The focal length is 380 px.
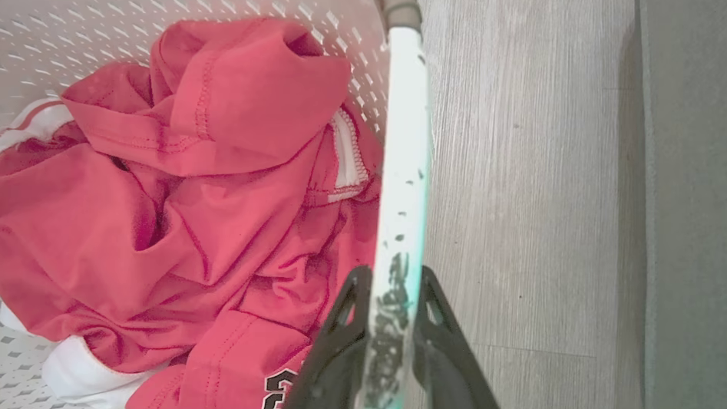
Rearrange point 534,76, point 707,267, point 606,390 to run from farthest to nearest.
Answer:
point 534,76, point 606,390, point 707,267

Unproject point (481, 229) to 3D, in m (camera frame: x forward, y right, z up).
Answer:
(0.442, 0.141, -0.029)

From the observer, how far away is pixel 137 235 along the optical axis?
0.200m

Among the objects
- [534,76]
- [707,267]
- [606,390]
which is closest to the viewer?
[707,267]

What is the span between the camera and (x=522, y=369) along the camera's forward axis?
0.396m

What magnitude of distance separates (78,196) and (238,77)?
0.385ft

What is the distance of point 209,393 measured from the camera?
0.180 metres

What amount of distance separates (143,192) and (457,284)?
33.0 centimetres

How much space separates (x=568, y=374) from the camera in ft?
1.262

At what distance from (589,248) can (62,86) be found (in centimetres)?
47.9

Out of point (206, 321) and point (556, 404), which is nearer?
point (206, 321)

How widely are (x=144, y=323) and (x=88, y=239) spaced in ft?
0.167

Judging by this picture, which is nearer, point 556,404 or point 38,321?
point 38,321

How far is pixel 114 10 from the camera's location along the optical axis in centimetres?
19.5

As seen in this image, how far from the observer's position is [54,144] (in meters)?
0.233

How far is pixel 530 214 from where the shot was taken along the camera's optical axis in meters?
0.434

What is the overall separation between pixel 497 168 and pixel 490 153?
2.2cm

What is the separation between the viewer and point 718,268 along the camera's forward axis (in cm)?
18.2

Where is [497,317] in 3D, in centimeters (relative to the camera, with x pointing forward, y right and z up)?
(41.4, 15.0, -12.7)

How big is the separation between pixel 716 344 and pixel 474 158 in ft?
1.036

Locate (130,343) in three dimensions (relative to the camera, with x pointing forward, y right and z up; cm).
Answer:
(20.6, -12.3, -7.4)

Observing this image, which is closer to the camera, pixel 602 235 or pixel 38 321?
pixel 38 321

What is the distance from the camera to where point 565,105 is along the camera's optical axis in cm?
45.1
